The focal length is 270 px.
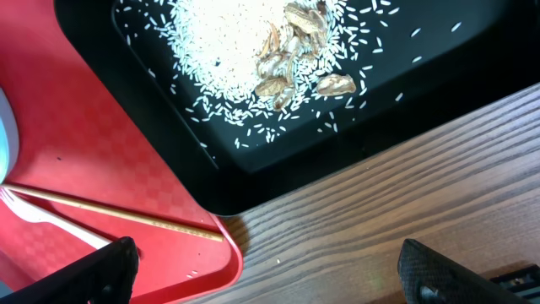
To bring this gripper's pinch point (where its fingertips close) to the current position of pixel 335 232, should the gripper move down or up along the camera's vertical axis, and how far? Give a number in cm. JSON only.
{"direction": "down", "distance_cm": 4.3}

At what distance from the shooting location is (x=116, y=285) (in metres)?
0.083

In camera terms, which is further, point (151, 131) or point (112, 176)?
point (112, 176)

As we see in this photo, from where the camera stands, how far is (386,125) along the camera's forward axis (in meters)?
0.197

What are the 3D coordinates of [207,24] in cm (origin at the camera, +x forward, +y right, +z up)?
(19.0, -4.2, 8.9)

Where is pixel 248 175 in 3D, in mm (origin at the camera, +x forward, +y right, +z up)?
(240, -17, -21)

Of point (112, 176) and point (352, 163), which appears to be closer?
point (352, 163)

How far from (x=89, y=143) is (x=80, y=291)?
21.6 cm

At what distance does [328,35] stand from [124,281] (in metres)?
0.178

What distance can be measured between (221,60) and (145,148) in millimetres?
107

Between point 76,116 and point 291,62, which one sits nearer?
point 291,62

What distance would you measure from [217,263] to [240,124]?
0.162 metres

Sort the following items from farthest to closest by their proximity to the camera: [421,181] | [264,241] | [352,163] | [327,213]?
1. [264,241]
2. [327,213]
3. [421,181]
4. [352,163]

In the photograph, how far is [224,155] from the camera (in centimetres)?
23.6

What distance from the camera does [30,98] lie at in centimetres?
23.4

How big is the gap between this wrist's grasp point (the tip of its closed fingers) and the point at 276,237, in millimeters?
184

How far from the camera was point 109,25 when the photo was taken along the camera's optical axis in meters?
0.195

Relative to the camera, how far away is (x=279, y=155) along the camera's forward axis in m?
0.230

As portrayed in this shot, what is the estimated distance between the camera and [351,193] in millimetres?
241

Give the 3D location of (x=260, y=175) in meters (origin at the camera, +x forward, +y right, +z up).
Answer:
(0.236, -0.006, -0.021)

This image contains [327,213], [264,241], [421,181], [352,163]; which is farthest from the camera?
[264,241]

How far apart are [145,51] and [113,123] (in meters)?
0.072

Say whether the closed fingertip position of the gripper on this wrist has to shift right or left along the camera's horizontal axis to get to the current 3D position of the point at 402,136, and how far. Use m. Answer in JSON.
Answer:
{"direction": "right", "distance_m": 0.089}

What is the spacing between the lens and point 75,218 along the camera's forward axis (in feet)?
0.947

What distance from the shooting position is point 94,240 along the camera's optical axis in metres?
0.293

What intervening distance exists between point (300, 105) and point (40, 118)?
9.07 inches

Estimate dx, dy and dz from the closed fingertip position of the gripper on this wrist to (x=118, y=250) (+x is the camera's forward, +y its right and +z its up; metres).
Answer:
(-0.011, -0.046, 0.004)
